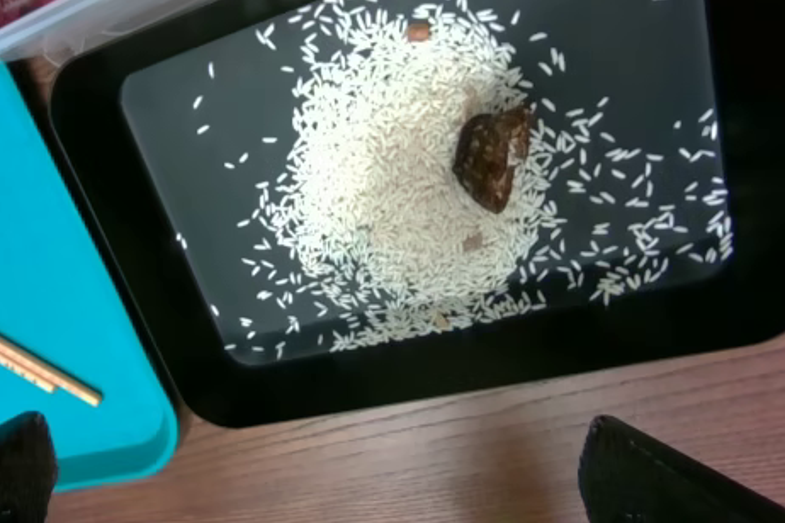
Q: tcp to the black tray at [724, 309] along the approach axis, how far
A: 5.2 in
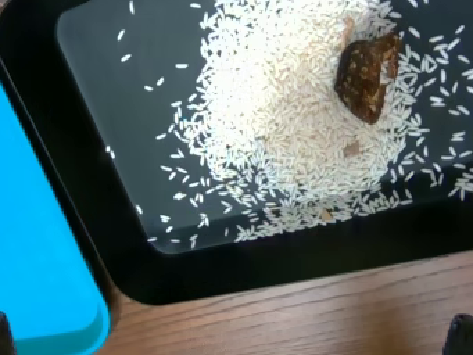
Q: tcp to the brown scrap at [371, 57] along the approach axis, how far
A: 5.7 in
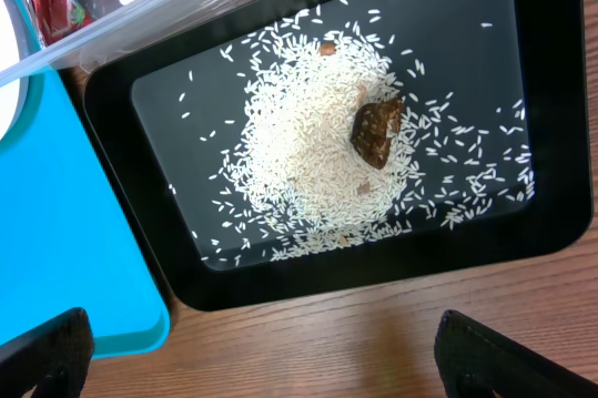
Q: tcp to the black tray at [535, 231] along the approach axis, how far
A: 5.2 in
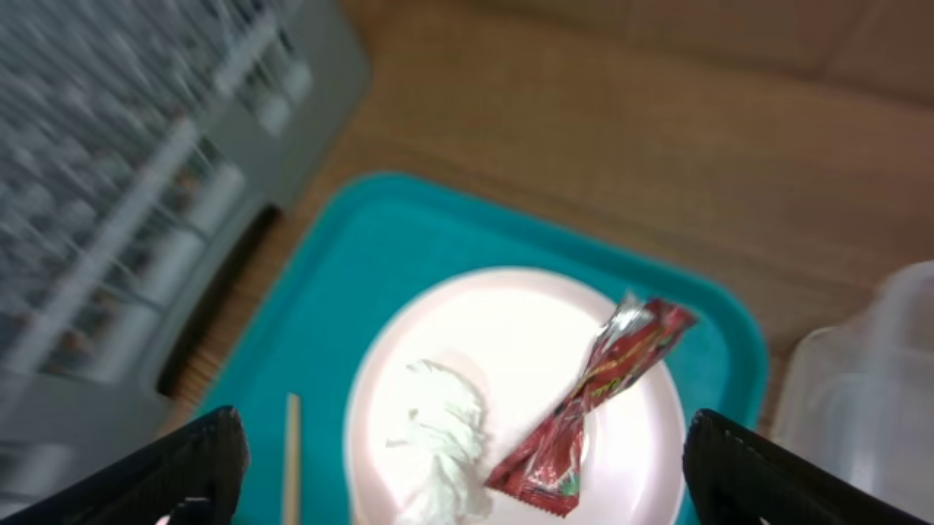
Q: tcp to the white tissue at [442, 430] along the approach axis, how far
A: 5.5 in
